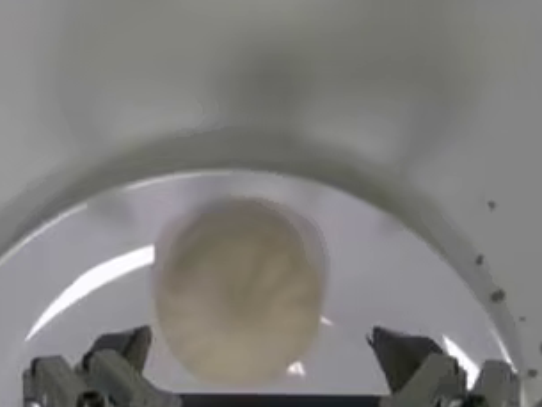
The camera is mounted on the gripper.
how far is the point at 523,100 from the point at 477,207 in real life
[meters]
Answer: approximately 0.066 m
Could you estimate how far the point at 523,100 is from the camera (meters)?
Answer: approximately 0.332 m
From the camera, how far is the point at 477,207 (meters)?
Answer: approximately 0.327 m
How far does the camera sit from the point at 420,127 (meters)?
Answer: approximately 0.324 m
